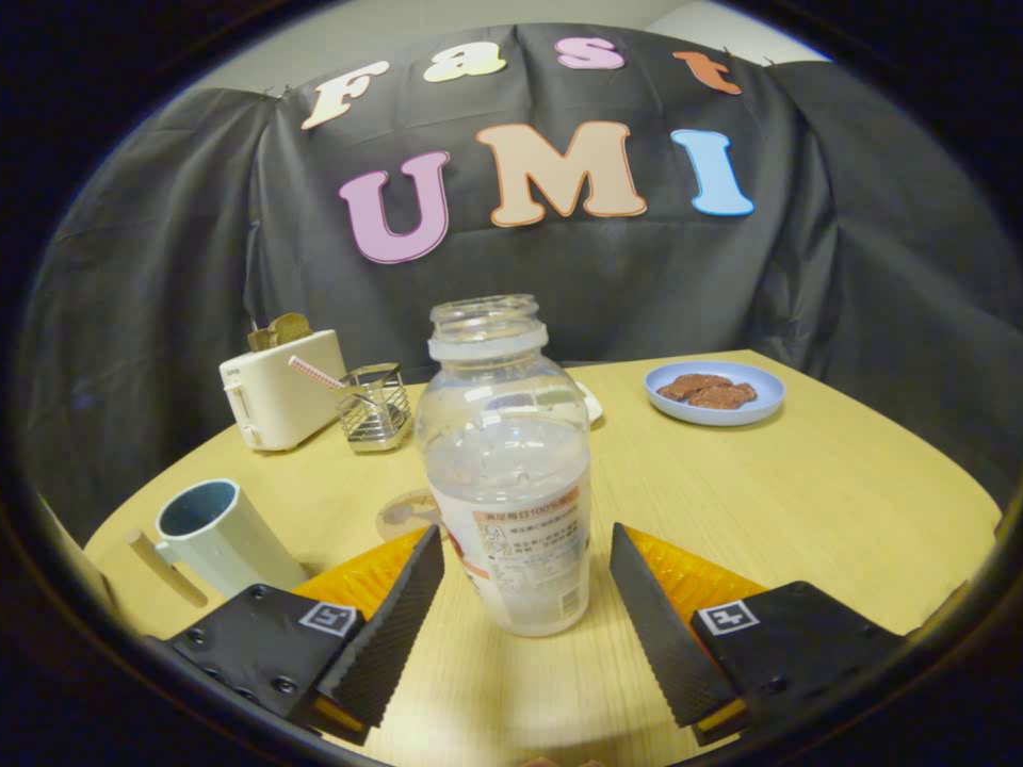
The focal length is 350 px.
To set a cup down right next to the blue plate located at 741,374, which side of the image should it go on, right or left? right
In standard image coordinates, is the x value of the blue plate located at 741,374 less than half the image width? no
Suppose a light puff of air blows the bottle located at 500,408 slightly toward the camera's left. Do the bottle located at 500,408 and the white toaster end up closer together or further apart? closer together
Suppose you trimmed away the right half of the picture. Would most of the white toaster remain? yes
